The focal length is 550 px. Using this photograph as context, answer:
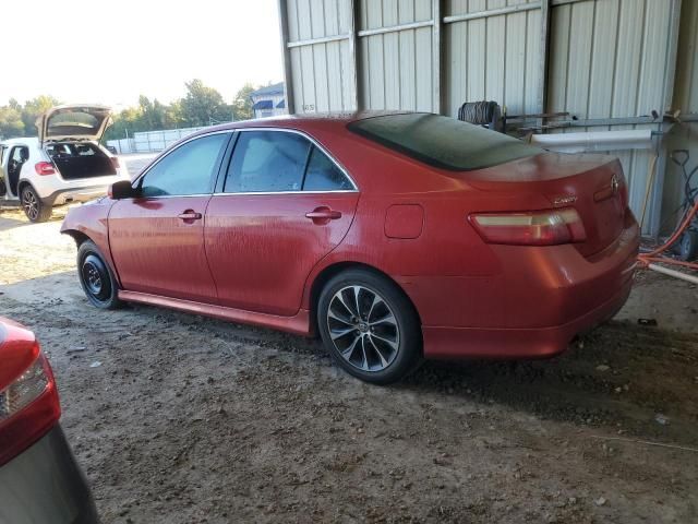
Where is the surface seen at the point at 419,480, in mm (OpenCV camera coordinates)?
(308, 957, 2424)

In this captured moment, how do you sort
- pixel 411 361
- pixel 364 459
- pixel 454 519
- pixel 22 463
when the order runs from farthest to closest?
pixel 411 361, pixel 364 459, pixel 454 519, pixel 22 463

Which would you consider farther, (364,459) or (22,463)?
(364,459)

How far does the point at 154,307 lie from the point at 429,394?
3.01 m

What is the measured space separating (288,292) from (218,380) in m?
0.72

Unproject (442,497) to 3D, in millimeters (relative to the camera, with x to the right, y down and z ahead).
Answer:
(390, 983, 2316)

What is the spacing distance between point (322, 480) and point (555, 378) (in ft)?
5.11

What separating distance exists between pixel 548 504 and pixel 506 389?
0.98 meters

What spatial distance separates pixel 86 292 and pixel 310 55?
19.7 feet

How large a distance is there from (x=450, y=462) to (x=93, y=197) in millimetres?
10424

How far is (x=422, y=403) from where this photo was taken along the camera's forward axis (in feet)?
10.0

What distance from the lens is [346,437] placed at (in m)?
2.80

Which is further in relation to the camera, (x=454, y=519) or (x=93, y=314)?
(x=93, y=314)

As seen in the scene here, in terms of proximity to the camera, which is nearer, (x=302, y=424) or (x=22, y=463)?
(x=22, y=463)

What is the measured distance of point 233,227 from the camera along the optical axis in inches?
142

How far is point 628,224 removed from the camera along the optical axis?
3271 mm

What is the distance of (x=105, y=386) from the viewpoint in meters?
3.54

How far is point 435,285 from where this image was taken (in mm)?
2816

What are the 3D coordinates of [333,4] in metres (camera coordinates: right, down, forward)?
(-0.25, -4.11, 8.85)

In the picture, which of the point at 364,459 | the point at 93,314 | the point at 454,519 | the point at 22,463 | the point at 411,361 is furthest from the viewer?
the point at 93,314

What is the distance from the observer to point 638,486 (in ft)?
7.54

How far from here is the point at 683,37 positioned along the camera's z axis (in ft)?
19.6

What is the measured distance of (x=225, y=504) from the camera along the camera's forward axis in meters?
2.36
